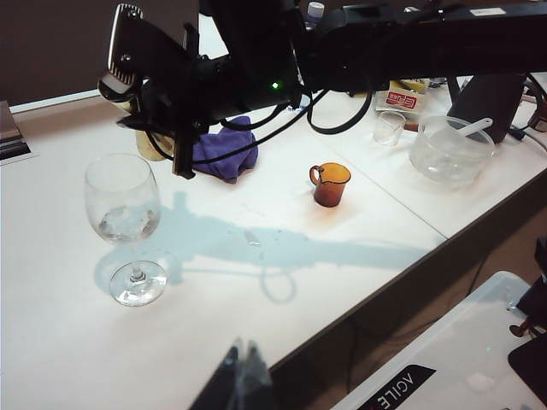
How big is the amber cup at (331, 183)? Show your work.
Real size ≈ 7.8 cm
Opposite edges: (327, 163), (336, 205)
Size in the image = √((336 − 327)² + (205 − 163)²) = 43 px
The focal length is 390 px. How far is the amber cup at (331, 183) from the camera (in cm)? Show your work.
Depth = focal length × real size ÷ size in the image = 390 × 7.8 ÷ 43 = 70.7 cm
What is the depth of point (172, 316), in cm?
52.1
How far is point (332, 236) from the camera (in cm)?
66.3
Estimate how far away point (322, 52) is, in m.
0.332
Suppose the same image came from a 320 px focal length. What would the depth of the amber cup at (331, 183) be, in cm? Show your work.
Depth = focal length × real size ÷ size in the image = 320 × 7.8 ÷ 43 = 58.0 cm
